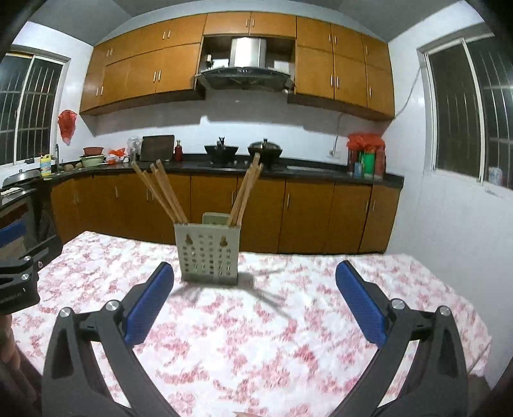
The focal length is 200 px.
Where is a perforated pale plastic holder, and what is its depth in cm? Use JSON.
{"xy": [207, 246], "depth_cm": 37.9}
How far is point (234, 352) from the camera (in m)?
0.244
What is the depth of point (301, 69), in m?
1.442
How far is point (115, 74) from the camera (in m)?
1.369
